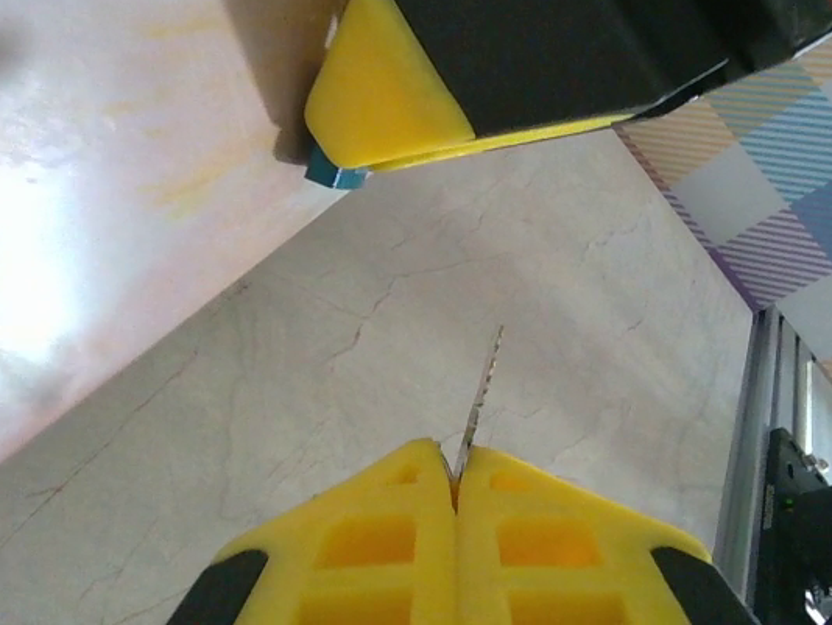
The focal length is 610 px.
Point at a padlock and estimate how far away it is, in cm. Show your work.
Location: (334, 169)
Edges: (309, 160), (360, 186)
Size in pixels = sqrt((360 - 309)^2 + (186 - 160)^2) = 57 px
Actual size ≈ 1.3 cm
Depth = focal length * actual size / size in pixels = 610 * 1.3 / 57 = 13.9 cm
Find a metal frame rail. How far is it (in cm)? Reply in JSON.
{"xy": [761, 435], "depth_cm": 49.3}
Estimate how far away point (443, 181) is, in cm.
38.0
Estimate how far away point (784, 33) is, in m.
0.088
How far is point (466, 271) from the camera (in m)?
0.348
